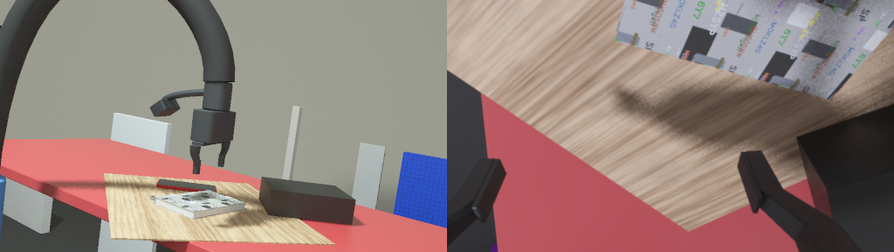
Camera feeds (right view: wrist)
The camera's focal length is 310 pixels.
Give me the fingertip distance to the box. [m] I'd put it at 0.209 metres.
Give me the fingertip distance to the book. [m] I'd put it at 0.133 metres.
